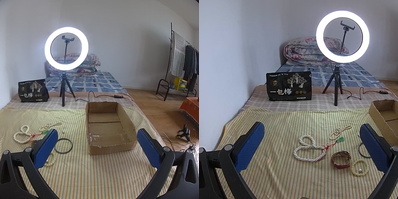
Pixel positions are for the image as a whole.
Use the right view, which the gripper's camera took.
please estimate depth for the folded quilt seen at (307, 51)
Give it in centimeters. 124.2 centimeters
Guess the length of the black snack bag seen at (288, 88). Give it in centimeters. 23.8 centimeters
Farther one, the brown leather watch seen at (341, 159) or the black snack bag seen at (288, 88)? the black snack bag
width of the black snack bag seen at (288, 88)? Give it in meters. 0.151 meters
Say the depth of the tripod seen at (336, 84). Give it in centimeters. 58.6 centimeters
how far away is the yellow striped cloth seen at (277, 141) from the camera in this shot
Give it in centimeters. 36.0 centimeters
